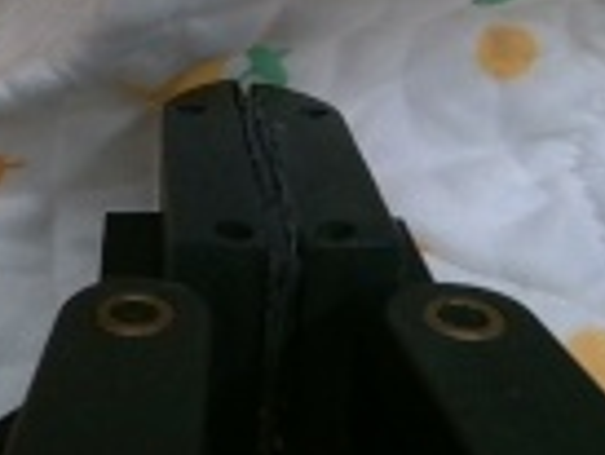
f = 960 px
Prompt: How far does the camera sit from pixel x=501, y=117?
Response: approximately 10.1 cm

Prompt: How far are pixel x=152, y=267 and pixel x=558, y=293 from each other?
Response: approximately 4.0 cm

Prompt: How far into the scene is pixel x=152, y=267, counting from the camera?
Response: approximately 8.2 cm

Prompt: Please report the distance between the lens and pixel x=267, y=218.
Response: approximately 8.1 cm

